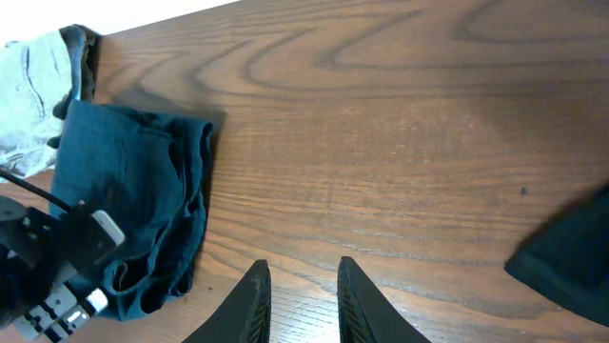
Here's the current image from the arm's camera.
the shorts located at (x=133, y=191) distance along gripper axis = 0.234 m
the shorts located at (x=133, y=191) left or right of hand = Left
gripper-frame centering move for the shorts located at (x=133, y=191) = Left: 0.192 m / down: 0.095 m
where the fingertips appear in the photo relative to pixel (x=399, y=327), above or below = Above
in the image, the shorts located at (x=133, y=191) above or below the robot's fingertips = Above
